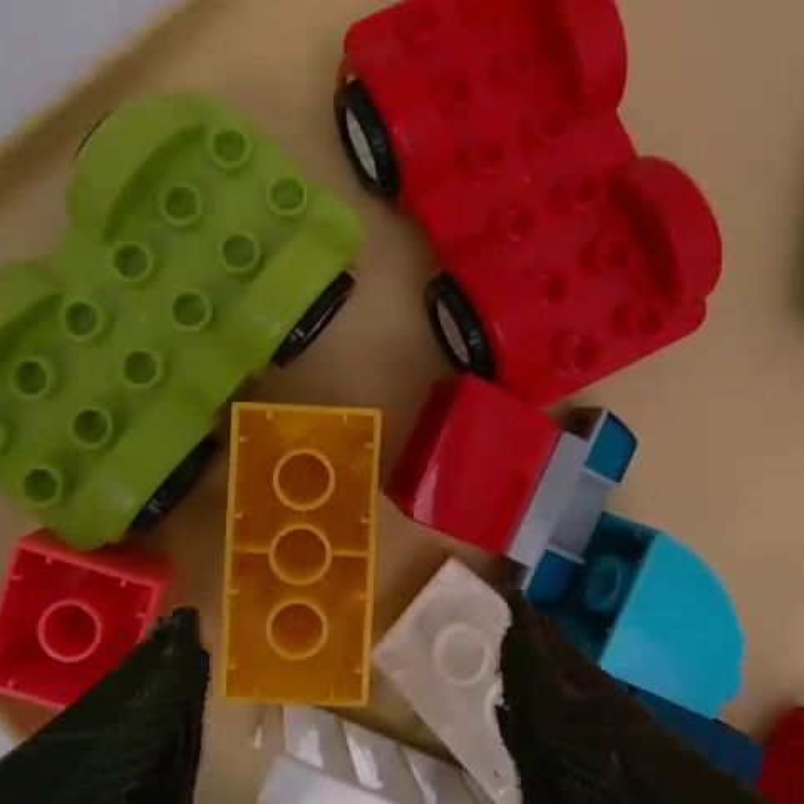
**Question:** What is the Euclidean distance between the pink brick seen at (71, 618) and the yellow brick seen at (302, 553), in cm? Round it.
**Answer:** About 5 cm, straight-line.

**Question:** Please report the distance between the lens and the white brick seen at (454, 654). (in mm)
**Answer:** Looks like 146 mm.

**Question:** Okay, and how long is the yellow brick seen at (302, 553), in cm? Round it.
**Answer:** Roughly 6 cm.

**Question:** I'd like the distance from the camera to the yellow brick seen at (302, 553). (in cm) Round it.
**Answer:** 14 cm.

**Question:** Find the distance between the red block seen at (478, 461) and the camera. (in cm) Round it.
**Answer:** Depth: 14 cm.

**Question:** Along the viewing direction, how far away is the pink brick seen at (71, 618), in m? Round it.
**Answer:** It's about 0.14 m away.

